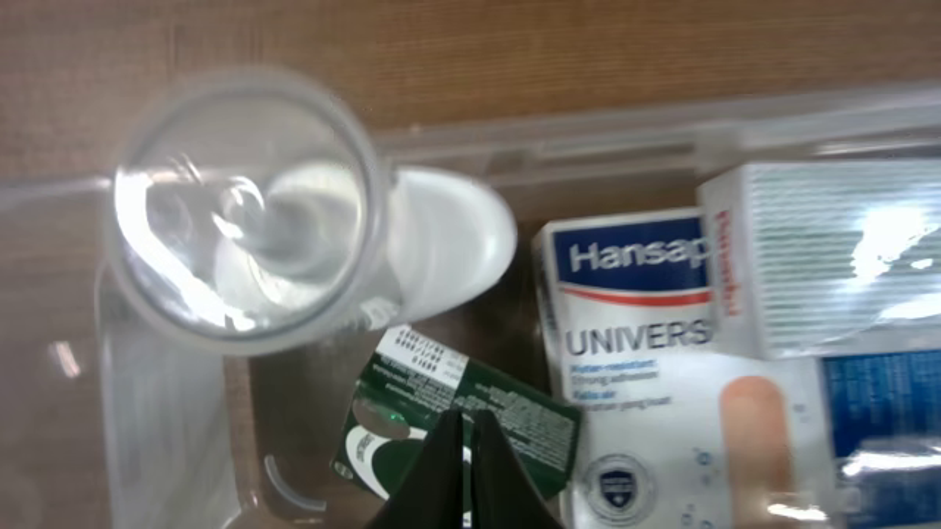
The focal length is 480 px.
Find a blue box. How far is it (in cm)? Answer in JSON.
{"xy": [882, 412], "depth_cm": 14.4}
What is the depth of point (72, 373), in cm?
19.6
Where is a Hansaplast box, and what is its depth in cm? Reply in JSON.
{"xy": [625, 324], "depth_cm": 14.3}
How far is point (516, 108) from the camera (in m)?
0.19
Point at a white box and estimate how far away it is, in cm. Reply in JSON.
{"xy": [824, 252], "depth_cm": 11.9}
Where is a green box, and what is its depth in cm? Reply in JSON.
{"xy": [513, 419], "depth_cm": 13.6}
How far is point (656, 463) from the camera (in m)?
0.14
